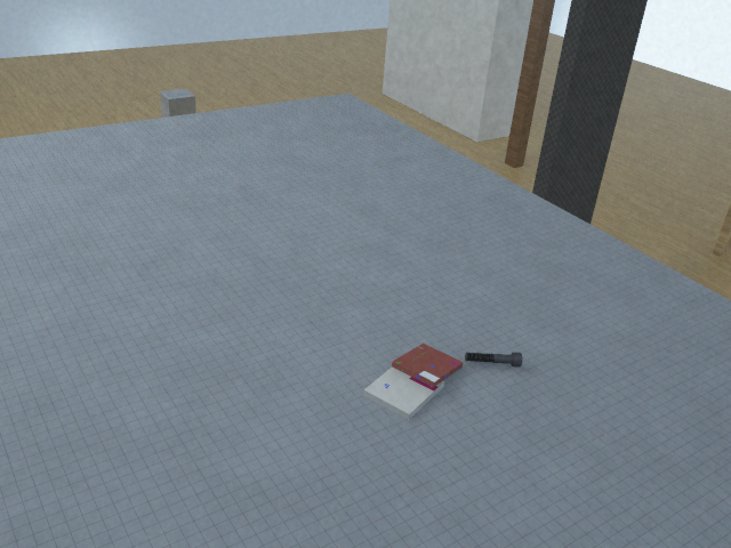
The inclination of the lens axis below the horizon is 31 degrees.
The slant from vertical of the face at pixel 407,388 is 90 degrees.
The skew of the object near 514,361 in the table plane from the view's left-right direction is 0 degrees.
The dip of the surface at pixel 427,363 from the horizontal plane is 10 degrees.
